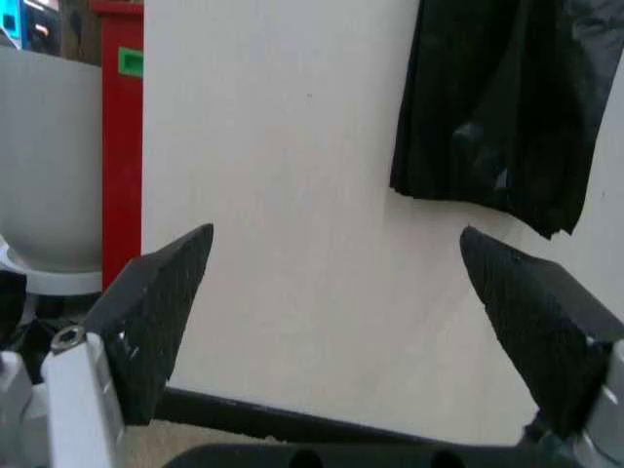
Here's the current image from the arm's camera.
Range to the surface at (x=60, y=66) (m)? Estimated at 0.683m.
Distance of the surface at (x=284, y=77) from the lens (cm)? I'd estimate 50.4cm.
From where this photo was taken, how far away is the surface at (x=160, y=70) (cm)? That's 51.2cm.
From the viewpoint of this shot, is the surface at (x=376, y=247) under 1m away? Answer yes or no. yes
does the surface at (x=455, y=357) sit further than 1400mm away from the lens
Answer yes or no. no
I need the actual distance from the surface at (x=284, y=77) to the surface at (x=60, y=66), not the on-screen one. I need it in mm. Roughly 545mm in a straight line.
